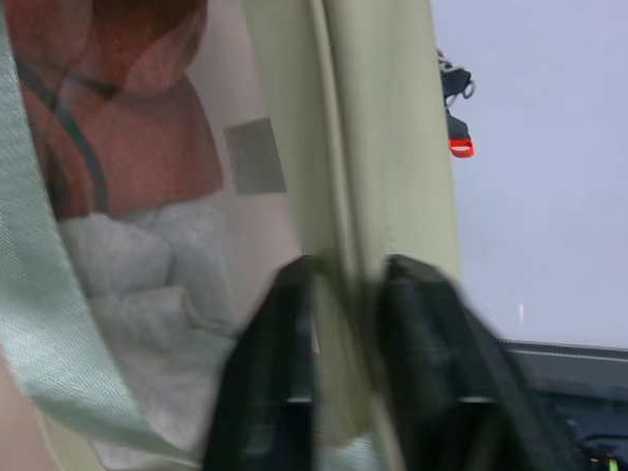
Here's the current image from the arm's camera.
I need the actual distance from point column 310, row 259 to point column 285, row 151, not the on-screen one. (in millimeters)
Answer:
Approximately 24 millimeters.
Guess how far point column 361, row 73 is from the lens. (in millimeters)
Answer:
Approximately 75 millimeters.
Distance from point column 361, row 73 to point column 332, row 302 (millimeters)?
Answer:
I'd say 46 millimeters.
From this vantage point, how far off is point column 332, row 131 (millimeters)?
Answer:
About 77 millimeters.
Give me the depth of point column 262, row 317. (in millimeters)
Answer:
The depth is 73 millimeters.
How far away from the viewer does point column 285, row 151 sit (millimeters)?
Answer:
Roughly 87 millimeters.
